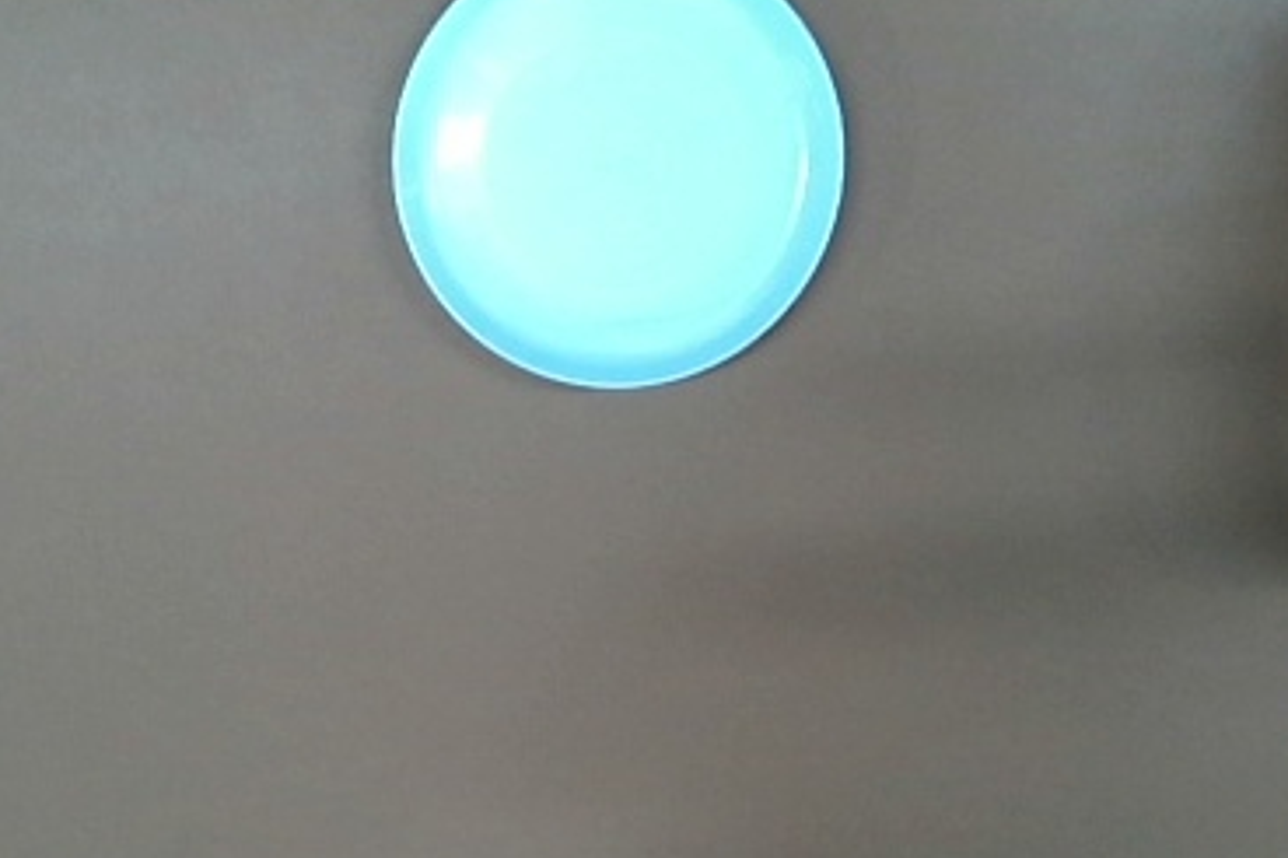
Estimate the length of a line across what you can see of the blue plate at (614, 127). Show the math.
True size ≈ 18.6 cm
Edge pixels: (393, 159), (841, 159)
Apparent size = 841 − 393 = 448 px
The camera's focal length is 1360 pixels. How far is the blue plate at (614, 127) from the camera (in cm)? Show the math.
Depth = focal length × true size / apparent size = 1360 × 18.6 / 448 = 56.5 cm
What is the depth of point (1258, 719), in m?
0.608
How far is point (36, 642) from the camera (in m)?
0.626
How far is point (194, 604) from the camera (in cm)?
62.0
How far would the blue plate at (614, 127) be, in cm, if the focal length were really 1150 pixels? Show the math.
Depth = focal length × true size / apparent size = 1150 × 18.6 / 448 = 47.7 cm
